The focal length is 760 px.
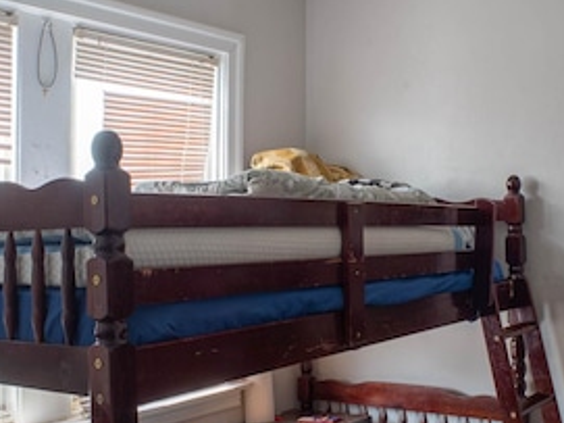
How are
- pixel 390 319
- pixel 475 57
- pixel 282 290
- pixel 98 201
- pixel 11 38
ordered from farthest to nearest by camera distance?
pixel 475 57
pixel 11 38
pixel 390 319
pixel 282 290
pixel 98 201

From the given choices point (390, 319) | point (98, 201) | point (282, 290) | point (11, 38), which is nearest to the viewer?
point (98, 201)

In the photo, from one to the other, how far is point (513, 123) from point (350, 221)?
1.39 m

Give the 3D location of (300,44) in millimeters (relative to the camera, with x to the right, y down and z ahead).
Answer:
(99, -815, 3759)

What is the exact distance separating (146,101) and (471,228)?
1.37 m

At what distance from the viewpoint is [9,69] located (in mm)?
2627

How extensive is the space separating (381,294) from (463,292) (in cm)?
60

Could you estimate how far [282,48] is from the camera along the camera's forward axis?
366 cm

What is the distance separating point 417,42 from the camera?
133 inches

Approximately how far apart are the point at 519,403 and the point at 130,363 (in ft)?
5.82

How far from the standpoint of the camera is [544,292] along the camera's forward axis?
301cm

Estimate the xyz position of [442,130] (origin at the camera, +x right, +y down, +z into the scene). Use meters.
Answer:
(0.71, -0.36, 3.31)

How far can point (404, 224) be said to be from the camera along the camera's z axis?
231cm

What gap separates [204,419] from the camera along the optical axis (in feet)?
10.5

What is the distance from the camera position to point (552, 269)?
2.99 m

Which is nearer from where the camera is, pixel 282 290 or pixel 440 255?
pixel 282 290

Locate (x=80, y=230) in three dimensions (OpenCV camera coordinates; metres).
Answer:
(-0.39, 0.04, 1.54)

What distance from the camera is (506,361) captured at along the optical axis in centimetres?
271

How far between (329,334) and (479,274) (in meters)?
0.98

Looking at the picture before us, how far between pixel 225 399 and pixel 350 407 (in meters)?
0.61

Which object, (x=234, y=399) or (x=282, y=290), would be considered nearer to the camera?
(x=282, y=290)

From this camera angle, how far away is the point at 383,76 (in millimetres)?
3495

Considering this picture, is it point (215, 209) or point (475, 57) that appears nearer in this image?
point (215, 209)
